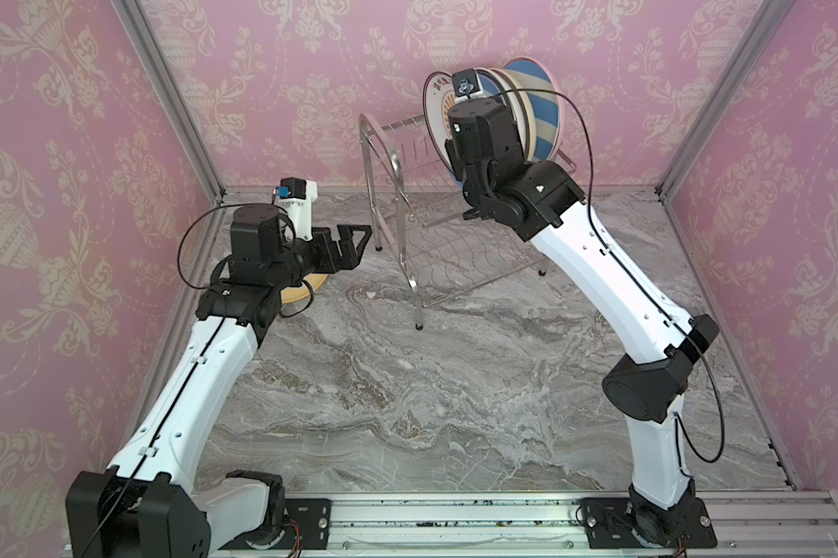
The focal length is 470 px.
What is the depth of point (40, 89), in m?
0.699
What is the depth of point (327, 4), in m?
0.900
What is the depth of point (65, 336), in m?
0.750
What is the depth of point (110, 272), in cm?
85.8
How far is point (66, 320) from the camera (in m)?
0.759
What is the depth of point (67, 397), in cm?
75.6
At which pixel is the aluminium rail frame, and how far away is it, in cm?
(496, 546), 74.2 cm
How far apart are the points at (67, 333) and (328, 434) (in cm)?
46.1
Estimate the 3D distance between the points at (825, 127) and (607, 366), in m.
0.557
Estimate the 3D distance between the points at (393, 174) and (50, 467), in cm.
69.3
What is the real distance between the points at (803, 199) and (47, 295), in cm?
127.2
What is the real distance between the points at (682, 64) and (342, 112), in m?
0.744
